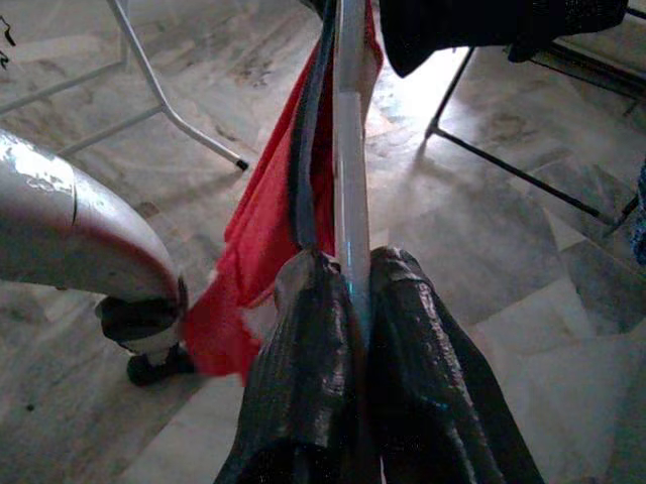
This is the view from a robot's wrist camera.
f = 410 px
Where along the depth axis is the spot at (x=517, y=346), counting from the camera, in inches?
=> The camera sees the spot at (x=517, y=346) at a depth of 32.0 in.
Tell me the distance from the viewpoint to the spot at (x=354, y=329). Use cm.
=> From where the picture was taken, the spot at (x=354, y=329) is about 7.4 cm away.
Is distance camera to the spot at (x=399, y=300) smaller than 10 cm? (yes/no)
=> Yes
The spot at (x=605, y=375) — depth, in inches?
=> Seen from the camera, the spot at (x=605, y=375) lies at a depth of 31.6 in.
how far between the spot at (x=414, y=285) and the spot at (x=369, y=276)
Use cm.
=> Taking depth into account, the spot at (x=414, y=285) and the spot at (x=369, y=276) are 1.2 cm apart.
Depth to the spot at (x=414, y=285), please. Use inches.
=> Relative to the camera, the spot at (x=414, y=285) sits at a depth of 2.8 in.
